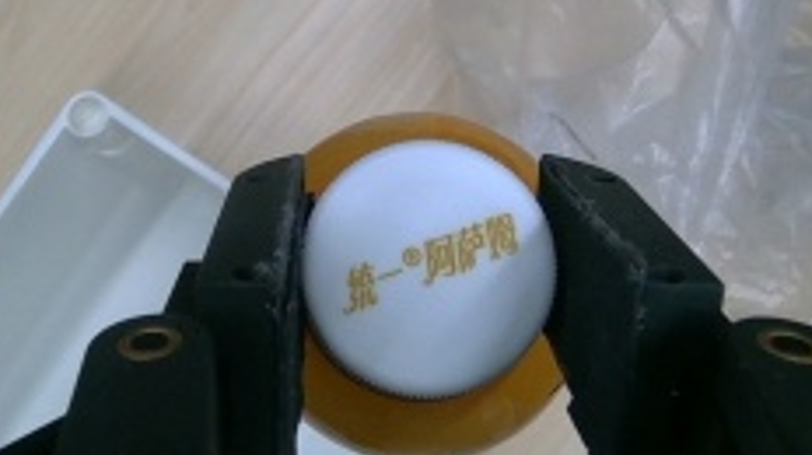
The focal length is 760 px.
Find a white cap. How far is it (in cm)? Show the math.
Pixel: (432, 267)
Edge pixels: (428, 141), (428, 397)
Apparent span = 397 - 141 = 256 px
Actual span ≈ 3.1 cm
Distance from the camera = focal length * actual span / apparent span = 760 * 3.1 / 256 = 9.2 cm
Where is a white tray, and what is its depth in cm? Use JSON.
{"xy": [103, 218], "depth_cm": 36.4}
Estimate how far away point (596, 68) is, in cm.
28.1
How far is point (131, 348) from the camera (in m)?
0.070
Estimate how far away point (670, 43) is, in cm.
26.7
